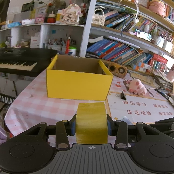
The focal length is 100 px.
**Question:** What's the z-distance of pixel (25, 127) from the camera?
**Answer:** about 34.0 cm

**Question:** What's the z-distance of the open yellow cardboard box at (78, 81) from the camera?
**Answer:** about 34.5 cm

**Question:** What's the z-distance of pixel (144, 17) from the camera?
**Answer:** about 60.7 cm

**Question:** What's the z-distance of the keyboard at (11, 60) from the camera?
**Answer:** about 60.7 cm

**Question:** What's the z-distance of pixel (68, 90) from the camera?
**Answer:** about 35.9 cm

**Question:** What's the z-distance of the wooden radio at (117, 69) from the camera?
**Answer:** about 65.3 cm

